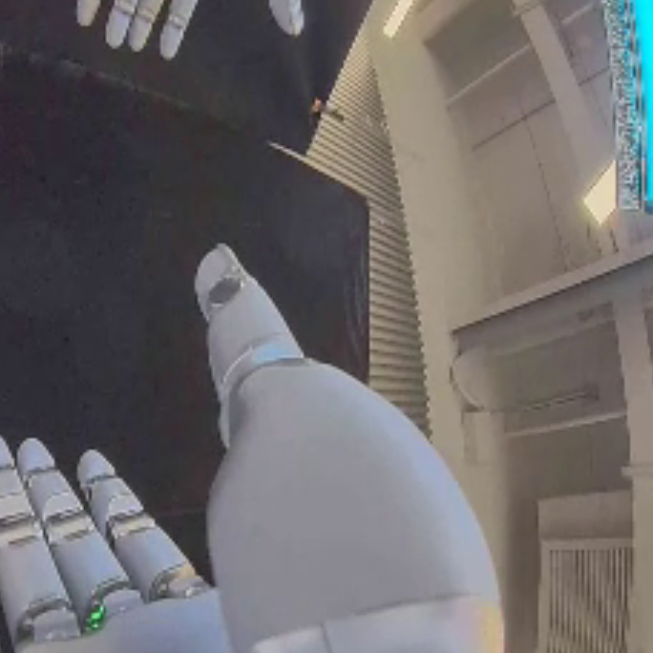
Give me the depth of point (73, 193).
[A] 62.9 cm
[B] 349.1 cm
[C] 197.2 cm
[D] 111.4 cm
A
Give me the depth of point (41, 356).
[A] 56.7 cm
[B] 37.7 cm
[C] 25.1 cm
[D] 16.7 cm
A
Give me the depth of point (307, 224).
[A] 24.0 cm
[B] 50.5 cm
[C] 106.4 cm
C
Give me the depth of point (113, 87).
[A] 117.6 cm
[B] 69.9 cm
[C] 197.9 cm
B
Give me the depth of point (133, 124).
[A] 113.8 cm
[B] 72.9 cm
B
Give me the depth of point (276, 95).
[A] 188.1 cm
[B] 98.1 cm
B
